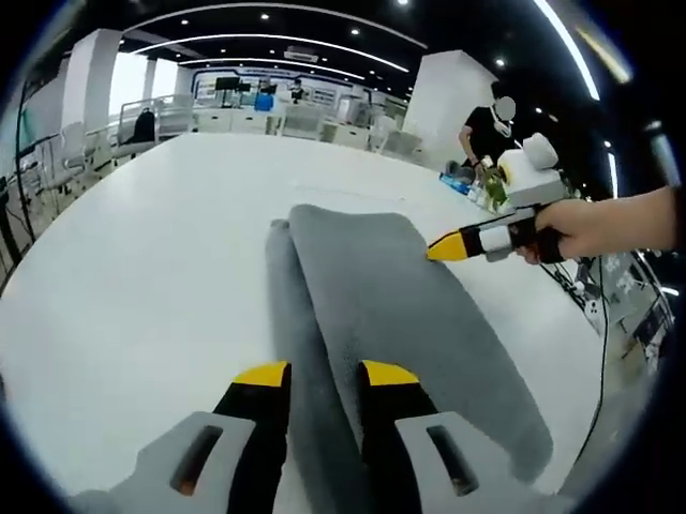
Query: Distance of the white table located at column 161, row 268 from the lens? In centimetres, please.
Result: Depth: 16.9 centimeters.
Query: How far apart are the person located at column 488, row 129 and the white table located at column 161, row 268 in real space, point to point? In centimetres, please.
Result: Looks like 190.7 centimeters.
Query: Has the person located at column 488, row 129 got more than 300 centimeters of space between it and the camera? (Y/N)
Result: N
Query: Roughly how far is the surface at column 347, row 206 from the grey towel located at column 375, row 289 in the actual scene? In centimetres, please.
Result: Estimated: 21.3 centimeters.
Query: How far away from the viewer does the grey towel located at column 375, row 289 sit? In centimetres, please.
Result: The camera is 19.1 centimeters from the grey towel located at column 375, row 289.
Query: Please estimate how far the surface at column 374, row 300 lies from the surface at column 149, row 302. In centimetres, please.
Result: I'd say 18.9 centimeters.
